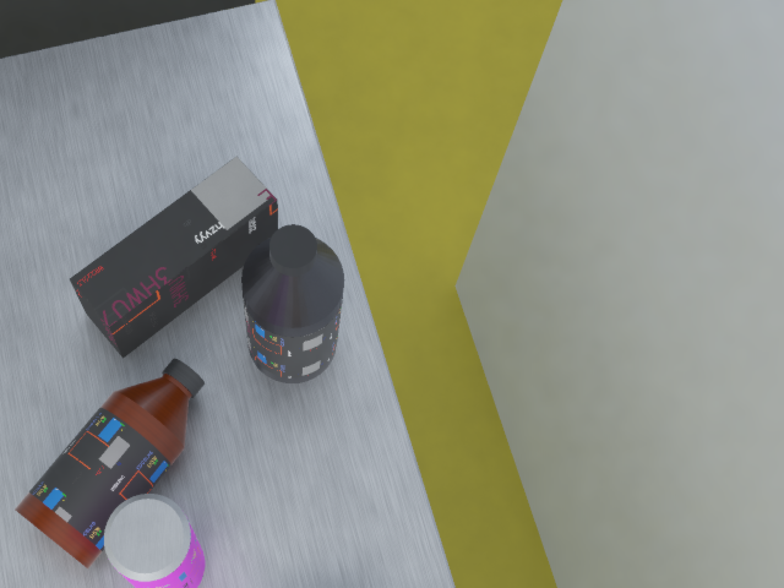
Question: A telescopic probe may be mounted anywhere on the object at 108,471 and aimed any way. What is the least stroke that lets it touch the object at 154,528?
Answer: around 12mm

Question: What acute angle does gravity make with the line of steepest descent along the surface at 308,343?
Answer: around 0°

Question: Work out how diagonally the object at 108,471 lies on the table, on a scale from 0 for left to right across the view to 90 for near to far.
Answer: around 55°

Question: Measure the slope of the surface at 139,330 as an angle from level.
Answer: around 90°

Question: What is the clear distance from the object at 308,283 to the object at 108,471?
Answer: around 43mm

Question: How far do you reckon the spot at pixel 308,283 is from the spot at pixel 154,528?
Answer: around 180mm

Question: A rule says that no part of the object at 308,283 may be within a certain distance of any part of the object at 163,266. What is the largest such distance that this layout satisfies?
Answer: around 38mm

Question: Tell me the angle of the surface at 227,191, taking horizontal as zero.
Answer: around 0°

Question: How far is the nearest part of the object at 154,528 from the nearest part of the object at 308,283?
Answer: around 132mm

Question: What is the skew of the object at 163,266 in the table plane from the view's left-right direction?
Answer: around 42°

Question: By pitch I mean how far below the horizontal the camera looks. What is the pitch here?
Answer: around 68°

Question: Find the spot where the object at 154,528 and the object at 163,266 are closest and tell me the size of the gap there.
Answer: around 135mm

